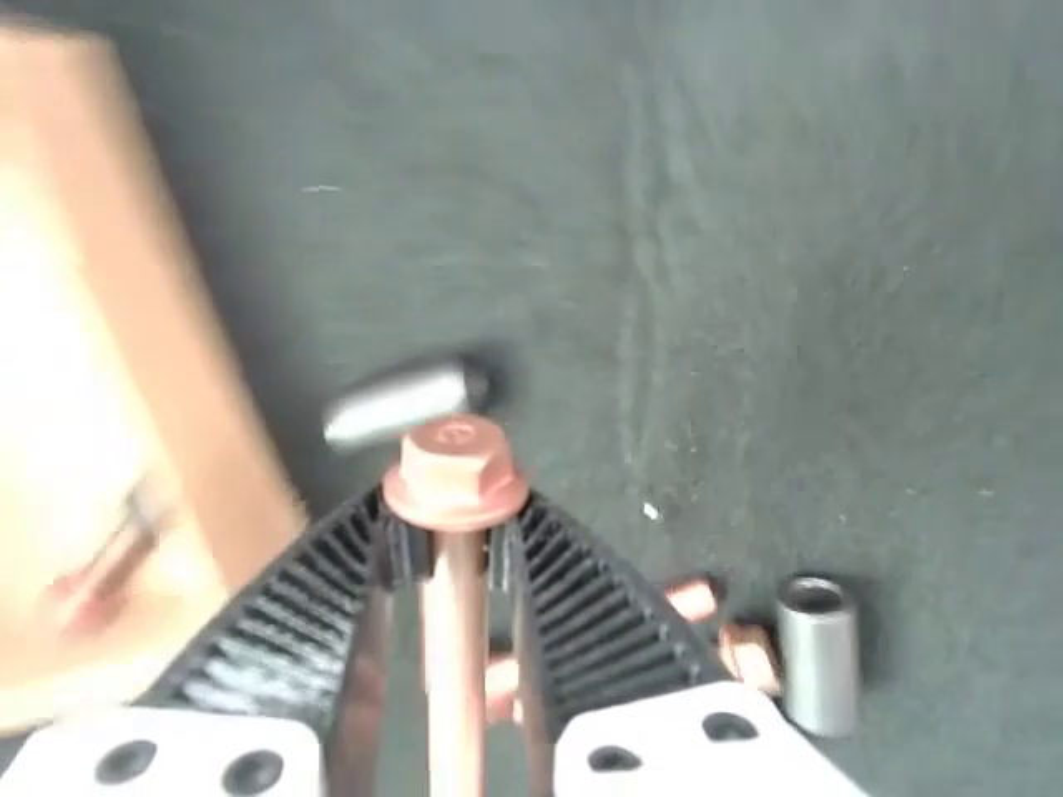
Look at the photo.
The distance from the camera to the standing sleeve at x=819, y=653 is 19.1 cm.
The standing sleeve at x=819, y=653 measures 1.9 cm across.
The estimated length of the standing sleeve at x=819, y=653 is 4.0 cm.
